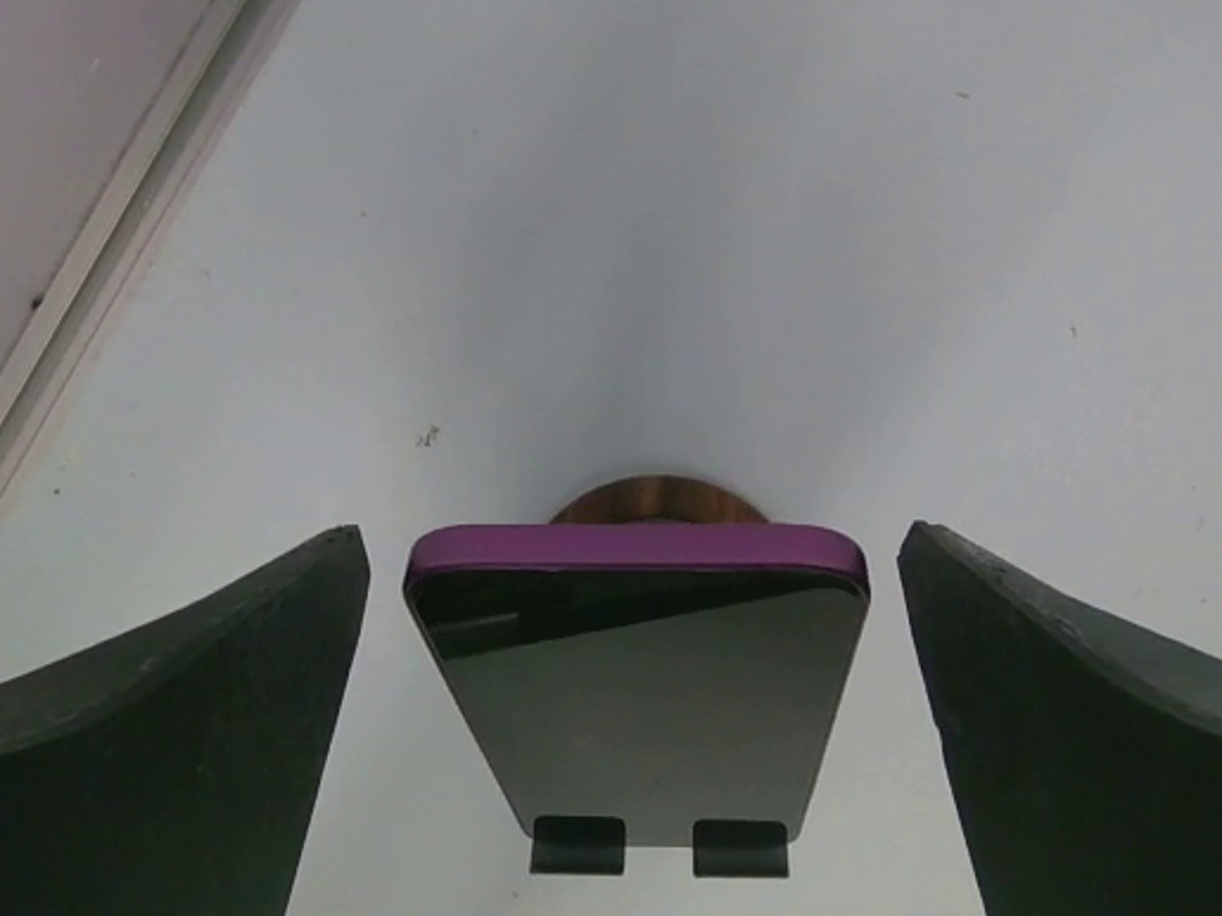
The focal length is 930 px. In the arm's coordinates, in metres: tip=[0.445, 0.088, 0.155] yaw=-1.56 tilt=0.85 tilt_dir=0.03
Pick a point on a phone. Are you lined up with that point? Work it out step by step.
Phone: pixel (646, 672)
Spot straight below the gripper: (630, 528)
Offset right in the image ≈ 0.002 m
Offset up in the image ≈ -0.026 m
Image right, in the arm's axes = (cos(yaw), sin(yaw)) = (cos(-1.56), sin(-1.56)) = (0.011, -1.000)
Image up, in the arm's axes = (-sin(yaw), cos(yaw)) = (1.000, 0.011)
Move = offset right · image right + offset up · image up = 0.002 · (0.011, -1.000) + (-0.026) · (1.000, 0.011) = (-0.026, -0.002) m
Target = tip + move = (0.445, 0.088) + (-0.026, -0.002) = (0.419, 0.086) m
Distance to move = √((-0.026)² + (-0.002)²) = 0.026 m
Lined up (within 0.02 m)? 0.026 ≥ 0.02, so no
